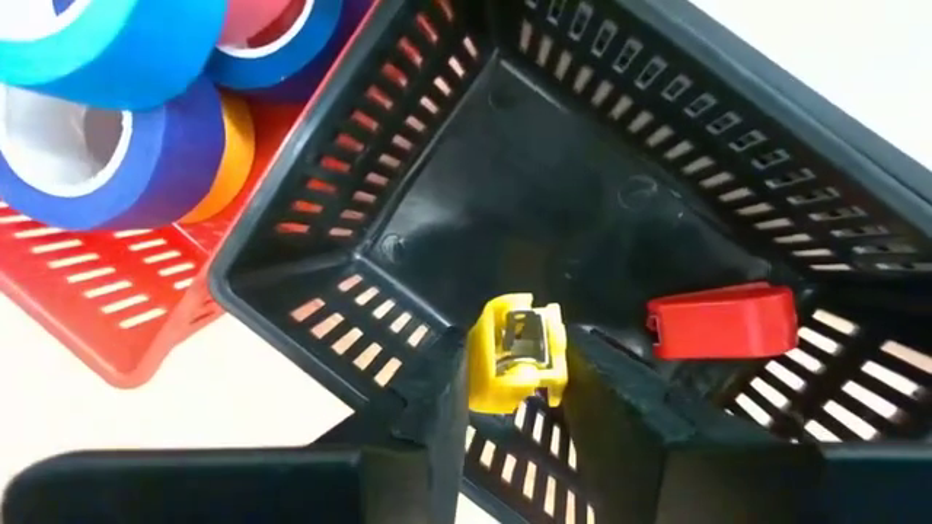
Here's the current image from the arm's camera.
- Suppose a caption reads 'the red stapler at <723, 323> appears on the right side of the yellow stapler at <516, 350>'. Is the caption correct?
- Yes.
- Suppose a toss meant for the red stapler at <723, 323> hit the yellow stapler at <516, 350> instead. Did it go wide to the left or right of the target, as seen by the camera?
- Left.
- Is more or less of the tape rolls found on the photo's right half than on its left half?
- Less.
